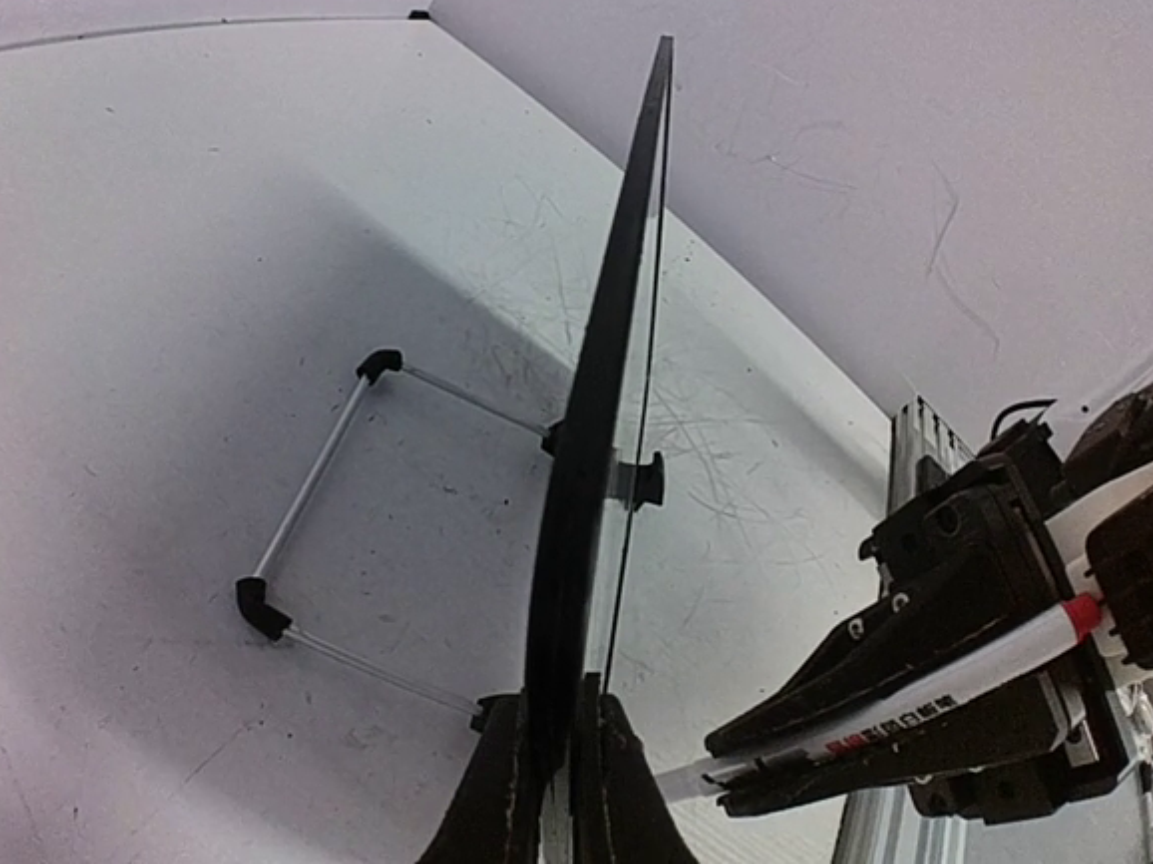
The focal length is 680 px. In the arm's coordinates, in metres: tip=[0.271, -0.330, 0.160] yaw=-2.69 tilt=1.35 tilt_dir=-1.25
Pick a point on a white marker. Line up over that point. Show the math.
White marker: pixel (880, 705)
Going straight down, the gripper lands at: (320, 838)
Gap right in the picture ≈ 0.079 m
Gap up in the picture ≈ 0.013 m
Picture right, in the arm's axes = (cos(yaw), sin(yaw)) = (cos(-2.69), sin(-2.69)) = (-0.900, -0.436)
Picture up, in the arm's axes = (-sin(yaw), cos(yaw)) = (0.436, -0.900)
Move = gap right × picture right + gap up × picture up = 0.079 × (-0.900, -0.436) + 0.013 × (0.436, -0.900) = (-0.065, -0.046) m
Goal = tip + move = (0.271, -0.330) + (-0.065, -0.046) = (0.206, -0.376) m
Length of the move = √((-0.065)² + (-0.046)²) = 0.080 m
Lined up before the move (within 0.02 m)? 0.080 ≥ 0.02, so no
